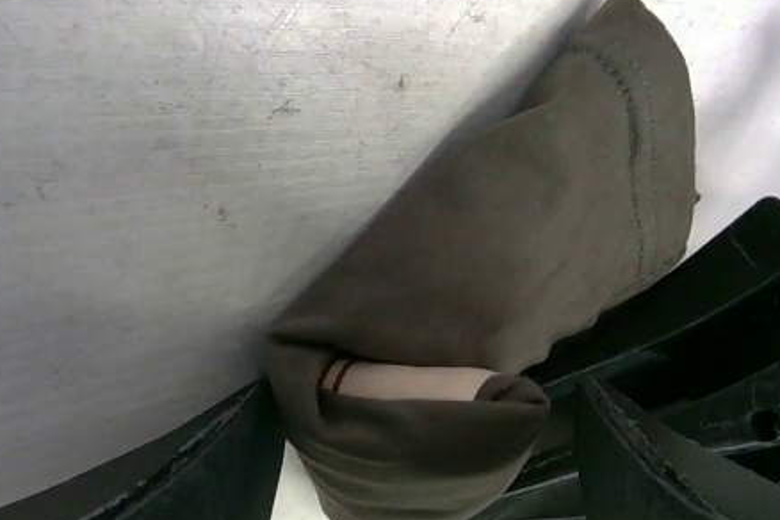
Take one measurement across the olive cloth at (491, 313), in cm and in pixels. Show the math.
True size ~ 12.3 cm
Opposite edges: (319, 494), (692, 105)
Size in pixels = sqrt((692 - 319)**2 + (494 - 105)**2) = 539 px
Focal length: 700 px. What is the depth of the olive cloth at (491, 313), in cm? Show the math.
Distance from the camera = focal length * true size / size in pixels = 700 * 12.3 / 539 = 16.0 cm
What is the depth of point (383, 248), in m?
0.14
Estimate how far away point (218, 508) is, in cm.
10.8
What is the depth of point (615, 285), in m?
0.19
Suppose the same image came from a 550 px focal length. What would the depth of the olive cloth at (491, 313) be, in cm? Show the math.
Distance from the camera = focal length * true size / size in pixels = 550 * 12.3 / 539 = 12.6 cm
